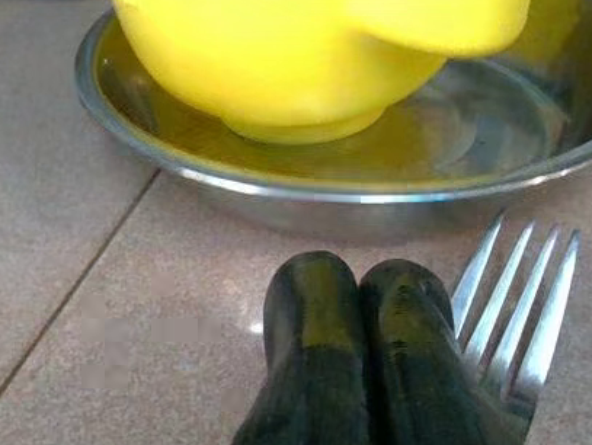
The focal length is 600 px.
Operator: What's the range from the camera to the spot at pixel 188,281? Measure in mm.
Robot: 146 millimetres
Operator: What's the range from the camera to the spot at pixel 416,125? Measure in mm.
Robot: 191 millimetres
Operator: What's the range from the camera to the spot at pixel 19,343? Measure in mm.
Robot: 134 millimetres
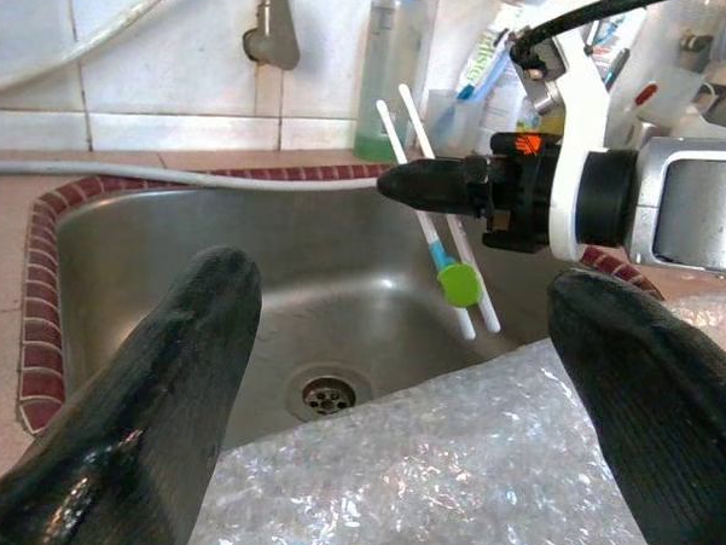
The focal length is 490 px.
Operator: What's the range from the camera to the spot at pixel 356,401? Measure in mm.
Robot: 465 millimetres
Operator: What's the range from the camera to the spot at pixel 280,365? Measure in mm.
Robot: 481 millimetres
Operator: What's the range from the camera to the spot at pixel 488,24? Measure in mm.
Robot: 633 millimetres
